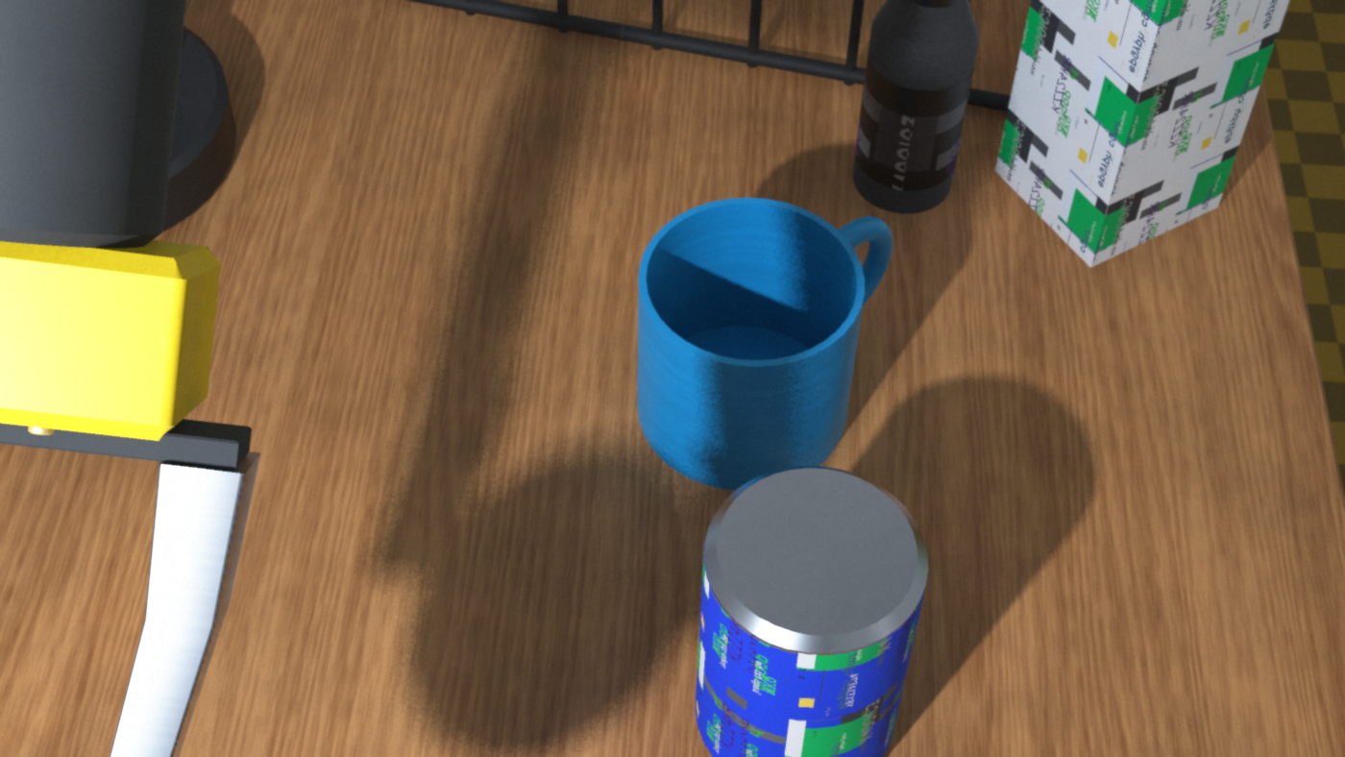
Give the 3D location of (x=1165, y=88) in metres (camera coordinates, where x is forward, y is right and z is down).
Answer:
(0.783, 0.202, -0.119)

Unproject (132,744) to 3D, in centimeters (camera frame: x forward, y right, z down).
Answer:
(39.6, -11.2, 7.6)

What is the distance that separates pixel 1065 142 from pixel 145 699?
0.548 metres

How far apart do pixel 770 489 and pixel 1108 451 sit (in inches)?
8.32

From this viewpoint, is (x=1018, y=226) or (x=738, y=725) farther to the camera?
(x=1018, y=226)

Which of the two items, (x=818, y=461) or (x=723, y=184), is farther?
(x=723, y=184)

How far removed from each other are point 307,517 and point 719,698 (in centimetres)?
20.0

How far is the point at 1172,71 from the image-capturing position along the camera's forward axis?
0.776 m

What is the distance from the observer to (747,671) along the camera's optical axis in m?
0.630

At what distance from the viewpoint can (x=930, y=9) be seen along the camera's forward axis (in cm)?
79.5

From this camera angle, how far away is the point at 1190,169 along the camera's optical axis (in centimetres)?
84.2

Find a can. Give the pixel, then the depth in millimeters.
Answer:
(807, 616), 611 millimeters

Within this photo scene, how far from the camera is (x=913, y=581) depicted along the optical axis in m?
0.620

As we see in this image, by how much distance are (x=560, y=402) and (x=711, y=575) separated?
7.78 inches

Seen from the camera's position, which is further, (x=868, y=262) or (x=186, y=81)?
(x=186, y=81)

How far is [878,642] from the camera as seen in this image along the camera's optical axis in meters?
0.611

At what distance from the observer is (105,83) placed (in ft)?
1.203

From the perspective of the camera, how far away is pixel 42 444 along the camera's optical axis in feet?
1.270
